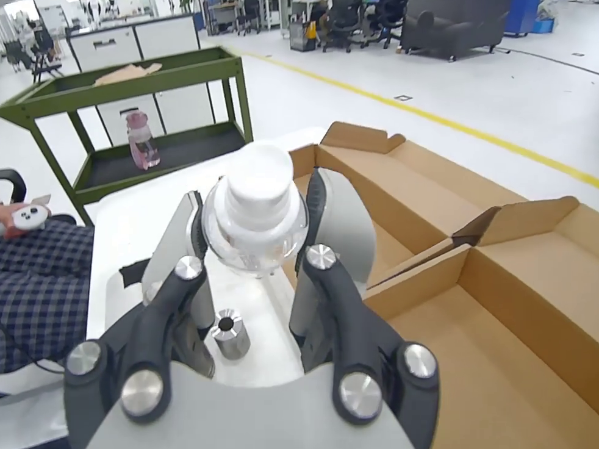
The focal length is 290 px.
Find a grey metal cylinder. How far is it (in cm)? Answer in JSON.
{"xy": [229, 331], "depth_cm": 31.9}
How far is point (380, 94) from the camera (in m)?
2.54
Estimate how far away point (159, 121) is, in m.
2.05
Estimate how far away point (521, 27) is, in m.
3.28
